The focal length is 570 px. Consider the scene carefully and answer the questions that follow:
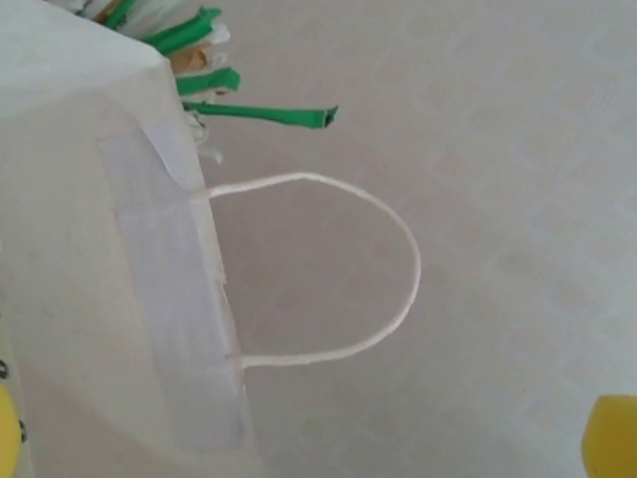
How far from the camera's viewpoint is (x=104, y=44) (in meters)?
0.214

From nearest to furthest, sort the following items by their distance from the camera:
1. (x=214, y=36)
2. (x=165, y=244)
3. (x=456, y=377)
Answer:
(x=165, y=244)
(x=214, y=36)
(x=456, y=377)

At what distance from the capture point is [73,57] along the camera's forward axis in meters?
0.211

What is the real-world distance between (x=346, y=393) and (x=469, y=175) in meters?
0.241

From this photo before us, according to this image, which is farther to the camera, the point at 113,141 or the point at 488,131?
the point at 488,131

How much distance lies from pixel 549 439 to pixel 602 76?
31.4 centimetres

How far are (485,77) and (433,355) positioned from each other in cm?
25.7

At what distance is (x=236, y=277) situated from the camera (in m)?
0.604

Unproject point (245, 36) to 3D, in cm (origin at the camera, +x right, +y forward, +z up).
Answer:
(-7.7, 59.5, 21.3)

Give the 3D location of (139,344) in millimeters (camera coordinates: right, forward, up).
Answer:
(-80, 251, -47)

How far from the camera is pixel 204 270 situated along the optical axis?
24.8 cm

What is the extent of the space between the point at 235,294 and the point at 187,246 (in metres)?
0.364

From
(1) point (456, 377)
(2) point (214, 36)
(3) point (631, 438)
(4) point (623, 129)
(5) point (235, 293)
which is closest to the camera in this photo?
(3) point (631, 438)

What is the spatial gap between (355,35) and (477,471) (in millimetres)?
427

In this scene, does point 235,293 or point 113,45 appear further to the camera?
point 235,293

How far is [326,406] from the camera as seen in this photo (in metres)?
0.573

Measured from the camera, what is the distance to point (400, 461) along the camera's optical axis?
54.7cm

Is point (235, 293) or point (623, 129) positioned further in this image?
point (235, 293)

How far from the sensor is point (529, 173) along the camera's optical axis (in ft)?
1.644

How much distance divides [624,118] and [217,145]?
0.384 meters

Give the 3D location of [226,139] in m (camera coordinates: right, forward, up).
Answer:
(-0.098, 0.604, 0.106)

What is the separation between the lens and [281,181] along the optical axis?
1.911ft

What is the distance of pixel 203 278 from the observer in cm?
24.9
